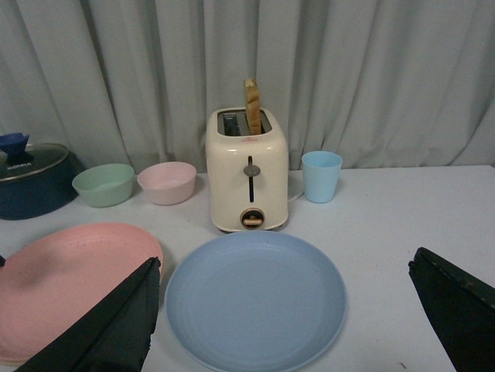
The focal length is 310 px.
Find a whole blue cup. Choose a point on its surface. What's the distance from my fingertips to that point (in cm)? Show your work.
Where the fingertips would meet: at (272, 259), depth ≈ 10.0 cm
Whole blue cup: at (321, 175), depth ≈ 56.4 cm
Forward = object depth - fingertip depth = 56.4 - 10.0 = 46.4 cm
Right of the fingertips ≈ 12.7 cm
Down from the fingertips ≈ -4.9 cm
Distance = sqrt(forward^2 + right^2 + down^2) = sqrt(46.4^2 + 12.7^2 + (-4.9)^2) = 48.4 cm
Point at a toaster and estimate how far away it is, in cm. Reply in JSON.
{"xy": [247, 178], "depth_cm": 46.4}
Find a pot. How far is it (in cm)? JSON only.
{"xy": [31, 190], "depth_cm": 55.8}
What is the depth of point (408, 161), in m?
0.702
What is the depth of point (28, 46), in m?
0.553
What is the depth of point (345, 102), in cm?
61.9
